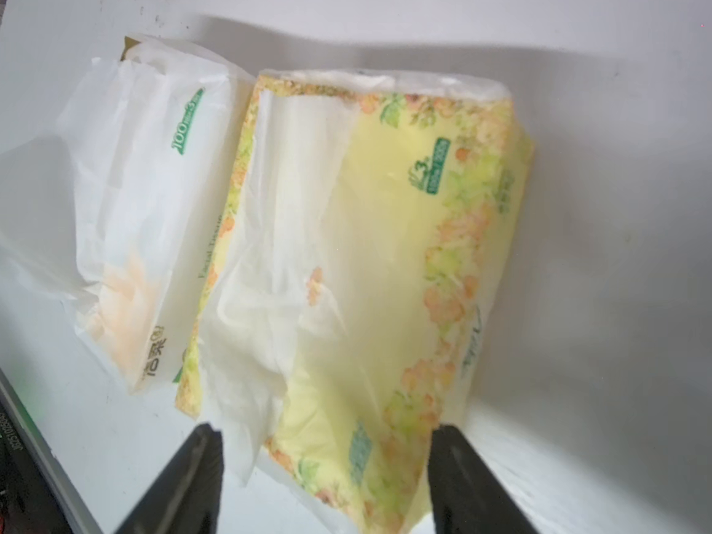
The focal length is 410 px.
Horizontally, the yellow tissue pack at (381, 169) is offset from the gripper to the right.
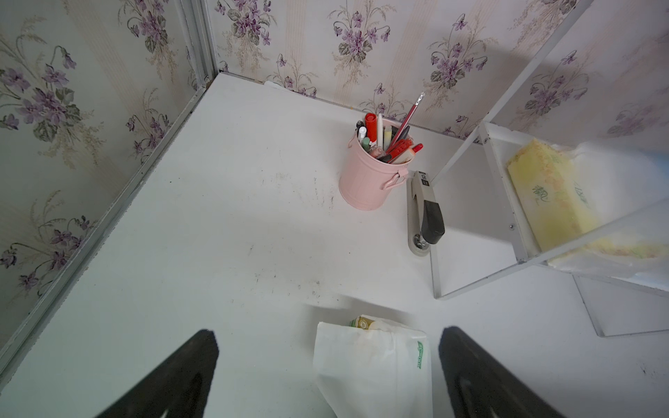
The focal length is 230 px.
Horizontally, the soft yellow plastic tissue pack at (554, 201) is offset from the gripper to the right.
